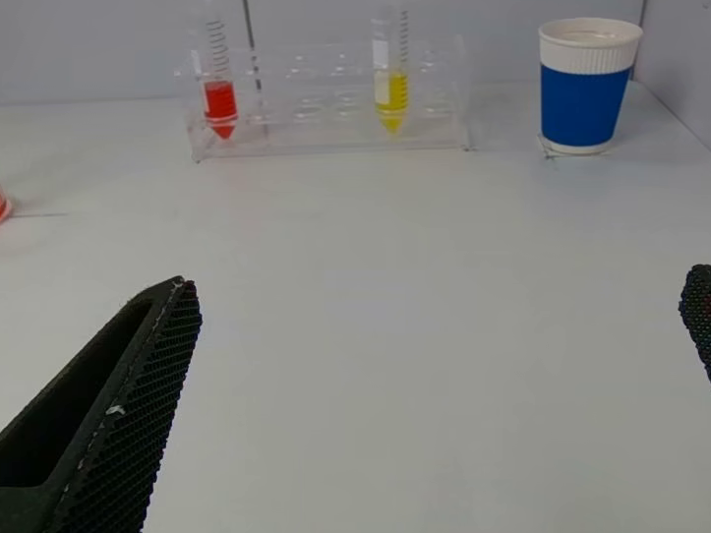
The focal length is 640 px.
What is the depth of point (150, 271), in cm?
41.1
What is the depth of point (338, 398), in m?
0.311
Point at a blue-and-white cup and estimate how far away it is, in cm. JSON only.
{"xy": [589, 45], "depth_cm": 46.3}
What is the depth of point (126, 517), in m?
0.091
